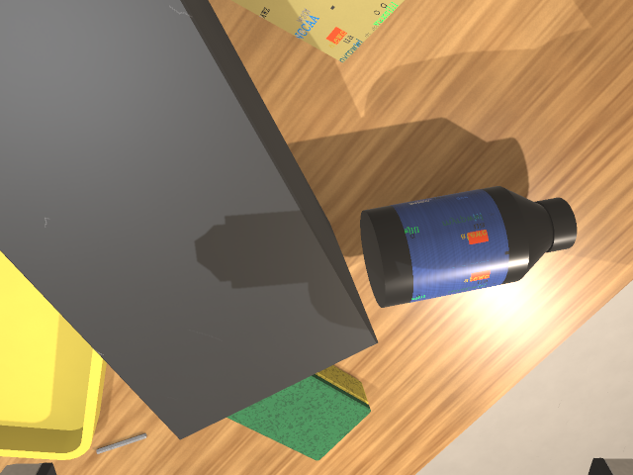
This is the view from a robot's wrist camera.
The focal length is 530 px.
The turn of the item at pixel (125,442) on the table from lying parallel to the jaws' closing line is 15°.
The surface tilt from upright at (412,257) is 65°.
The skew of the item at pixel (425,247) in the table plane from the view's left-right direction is 7°.
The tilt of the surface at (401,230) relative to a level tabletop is 57°.
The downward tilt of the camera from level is 62°.
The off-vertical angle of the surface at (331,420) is 90°.
